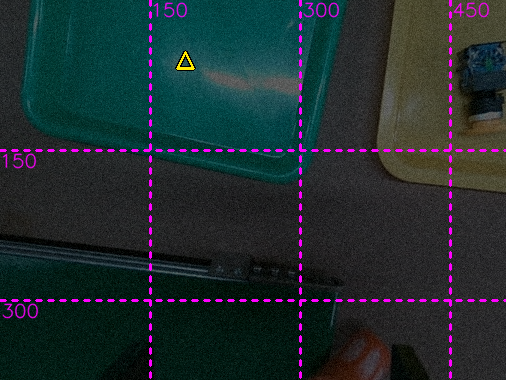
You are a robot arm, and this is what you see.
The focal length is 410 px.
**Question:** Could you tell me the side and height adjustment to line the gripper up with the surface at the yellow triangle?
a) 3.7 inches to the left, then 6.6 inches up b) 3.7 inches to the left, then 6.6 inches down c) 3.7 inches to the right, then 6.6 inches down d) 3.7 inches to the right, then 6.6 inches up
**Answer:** a

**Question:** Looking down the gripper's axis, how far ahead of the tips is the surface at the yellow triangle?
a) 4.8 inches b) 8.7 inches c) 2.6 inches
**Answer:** b

